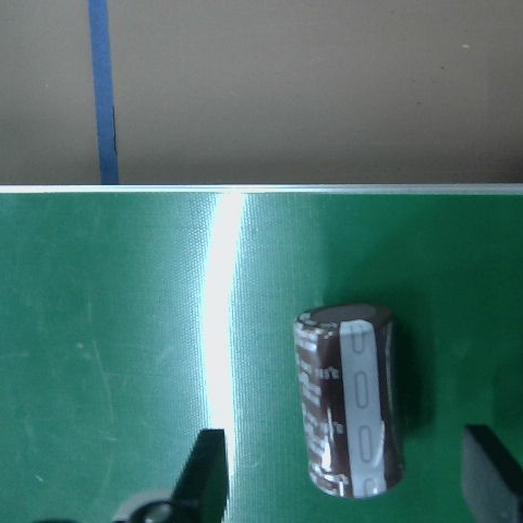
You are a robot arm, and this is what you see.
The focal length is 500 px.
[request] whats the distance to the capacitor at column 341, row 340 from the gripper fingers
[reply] 3.8cm
